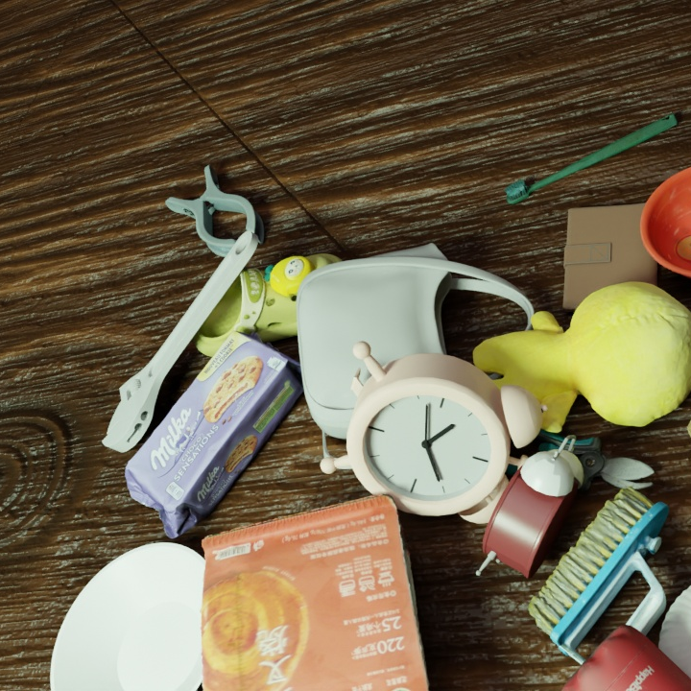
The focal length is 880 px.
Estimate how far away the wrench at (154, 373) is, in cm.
91.5
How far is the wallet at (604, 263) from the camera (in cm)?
84.2
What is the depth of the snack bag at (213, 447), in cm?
86.9
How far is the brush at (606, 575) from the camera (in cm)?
66.2
